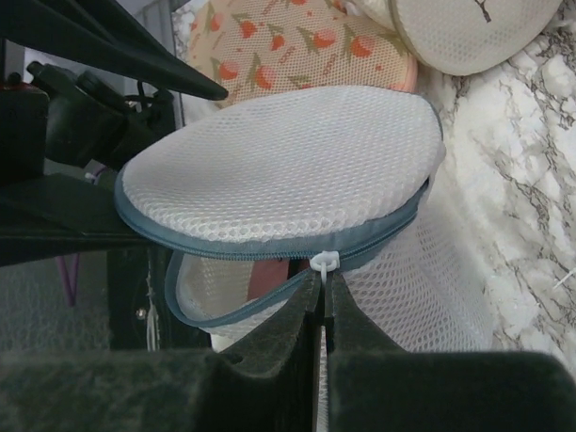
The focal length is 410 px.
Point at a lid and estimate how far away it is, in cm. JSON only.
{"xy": [308, 160], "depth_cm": 17.1}
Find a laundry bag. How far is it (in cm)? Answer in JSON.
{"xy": [288, 181], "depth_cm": 16.1}
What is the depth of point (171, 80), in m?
0.143
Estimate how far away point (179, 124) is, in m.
0.500
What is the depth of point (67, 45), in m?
0.125
